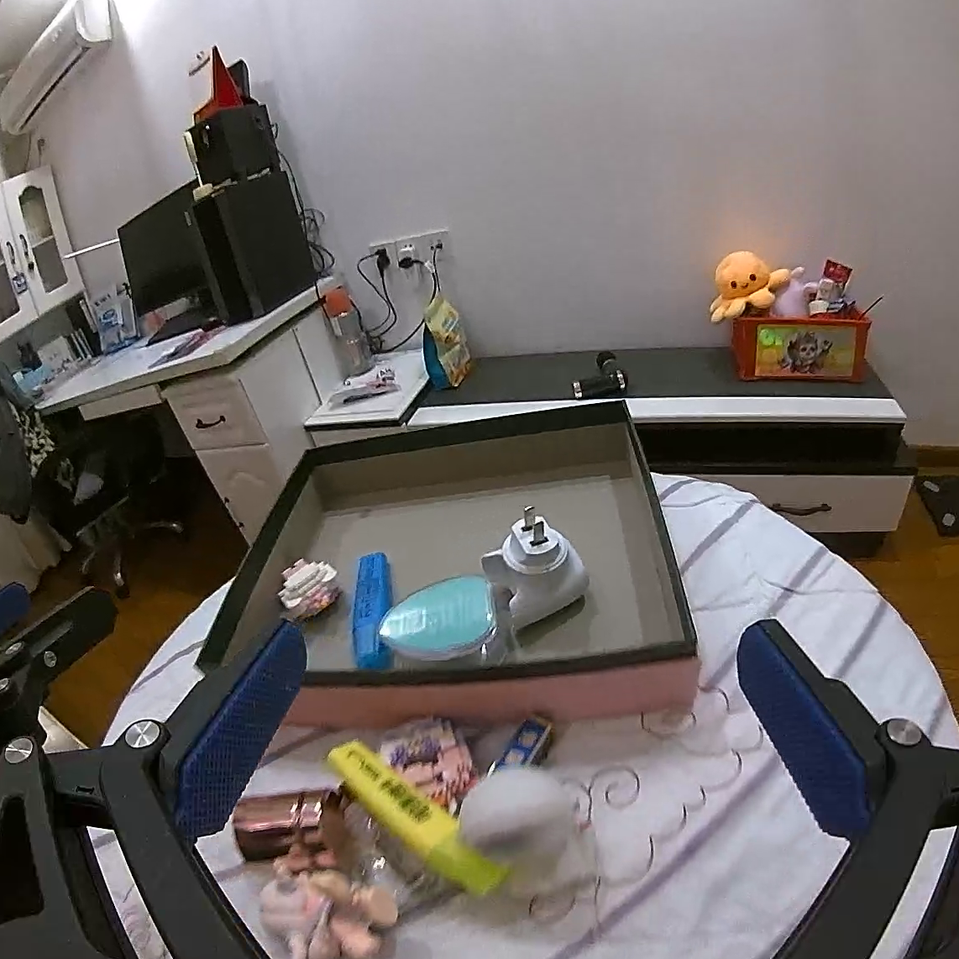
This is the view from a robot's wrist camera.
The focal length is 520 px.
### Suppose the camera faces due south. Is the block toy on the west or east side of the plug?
east

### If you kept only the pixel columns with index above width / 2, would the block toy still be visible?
no

